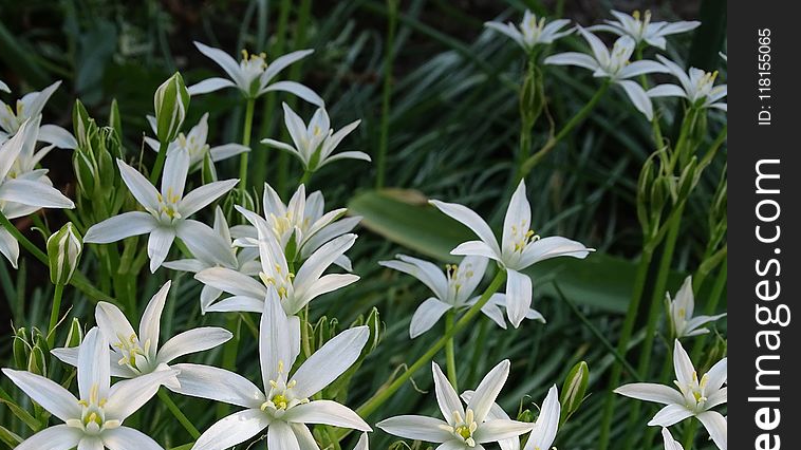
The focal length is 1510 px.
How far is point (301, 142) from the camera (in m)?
0.38
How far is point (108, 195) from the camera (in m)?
0.34
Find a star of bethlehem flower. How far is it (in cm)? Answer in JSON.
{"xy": [277, 396], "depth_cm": 29.5}
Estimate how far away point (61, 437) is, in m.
0.28
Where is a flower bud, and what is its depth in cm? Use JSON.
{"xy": [170, 108], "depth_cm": 34.6}
